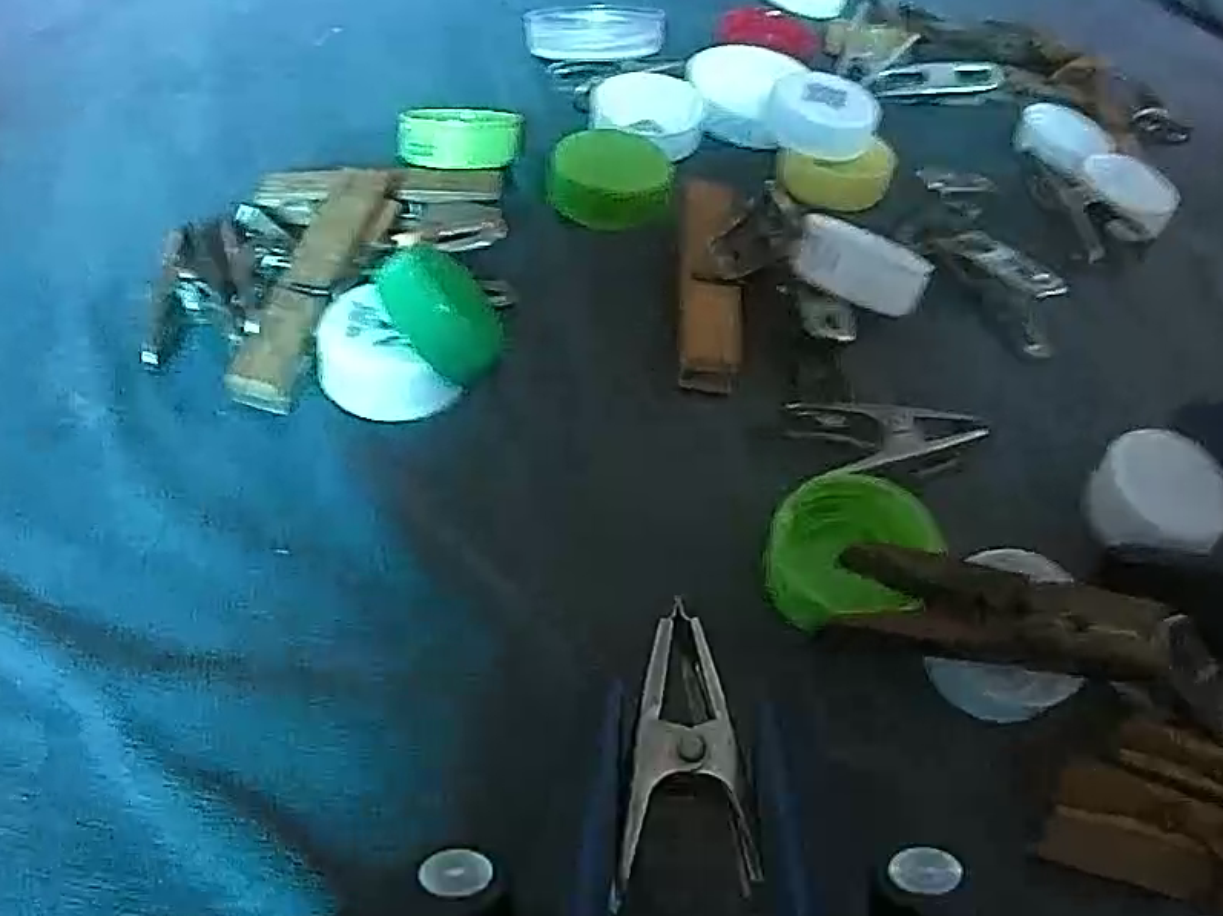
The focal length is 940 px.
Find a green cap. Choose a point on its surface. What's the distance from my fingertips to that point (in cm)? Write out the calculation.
Where the fingertips would meet: pixel (677, 690), depth: about 13.1 cm
Green cap: pixel (427, 290), depth: about 16.9 cm
Forward = object depth - fingertip depth = 16.9 - 13.1 = 3.8 cm
Right of the fingertips: about -4.6 cm
Down from the fingertips: about -6.4 cm
Distance = sqrt(forward^2 + right^2 + down^2) = sqrt(3.8^2 + (-4.6)^2 + (-6.4)^2) = 8.7 cm
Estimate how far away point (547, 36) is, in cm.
25.6
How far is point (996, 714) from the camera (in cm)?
14.7
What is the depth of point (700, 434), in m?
0.181
